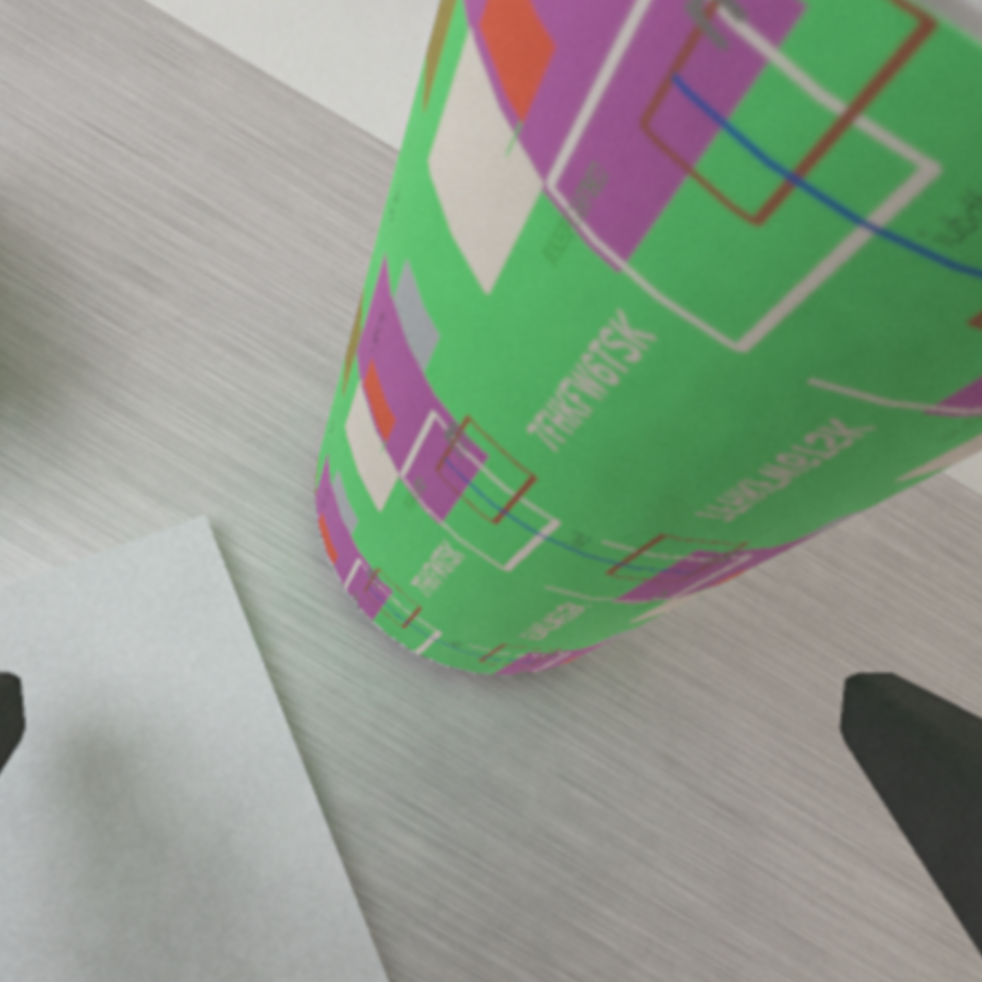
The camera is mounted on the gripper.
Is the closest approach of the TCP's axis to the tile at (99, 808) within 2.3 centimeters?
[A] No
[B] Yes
A
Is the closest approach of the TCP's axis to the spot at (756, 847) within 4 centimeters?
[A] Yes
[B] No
B
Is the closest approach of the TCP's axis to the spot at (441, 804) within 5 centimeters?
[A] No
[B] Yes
B
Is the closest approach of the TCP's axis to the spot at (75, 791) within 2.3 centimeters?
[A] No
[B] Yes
A
